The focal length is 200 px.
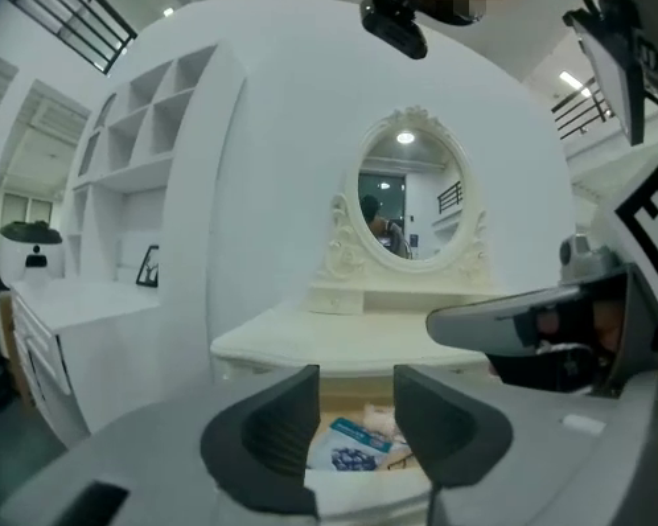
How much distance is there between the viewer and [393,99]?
71.5 centimetres

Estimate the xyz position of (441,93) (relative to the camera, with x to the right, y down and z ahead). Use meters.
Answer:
(0.501, -0.820, 0.686)

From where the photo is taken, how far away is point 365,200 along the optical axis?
0.75 m

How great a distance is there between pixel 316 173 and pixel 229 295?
1.966ft

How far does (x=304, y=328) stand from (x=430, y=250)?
1.862ft

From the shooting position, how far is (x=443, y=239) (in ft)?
2.36

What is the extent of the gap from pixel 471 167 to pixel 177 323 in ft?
4.20

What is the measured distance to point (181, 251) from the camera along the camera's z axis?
647mm

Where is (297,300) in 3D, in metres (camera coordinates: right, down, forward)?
(-0.119, 0.142, 0.754)

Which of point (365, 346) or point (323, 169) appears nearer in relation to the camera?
point (365, 346)

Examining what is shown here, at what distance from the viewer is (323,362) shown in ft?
0.99

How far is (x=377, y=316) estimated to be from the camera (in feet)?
1.92

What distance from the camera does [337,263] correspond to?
27.84 inches

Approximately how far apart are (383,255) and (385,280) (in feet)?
0.30

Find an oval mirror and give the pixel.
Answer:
(408, 206)

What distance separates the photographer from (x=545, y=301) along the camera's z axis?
0.06 metres

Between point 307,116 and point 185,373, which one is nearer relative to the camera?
point 185,373

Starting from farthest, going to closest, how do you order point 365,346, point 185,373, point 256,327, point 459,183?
point 459,183
point 185,373
point 256,327
point 365,346
